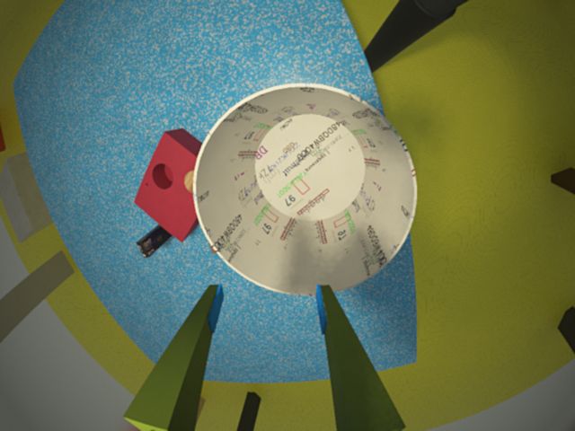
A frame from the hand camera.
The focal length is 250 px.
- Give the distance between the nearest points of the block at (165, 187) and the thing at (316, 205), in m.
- 0.023m
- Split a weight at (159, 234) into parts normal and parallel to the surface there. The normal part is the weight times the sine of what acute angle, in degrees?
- 0 deg
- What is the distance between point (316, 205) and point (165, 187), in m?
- 0.280m
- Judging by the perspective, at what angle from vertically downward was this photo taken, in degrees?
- 25 deg
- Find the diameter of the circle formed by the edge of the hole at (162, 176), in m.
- 0.048m
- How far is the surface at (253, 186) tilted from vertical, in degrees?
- 13 deg
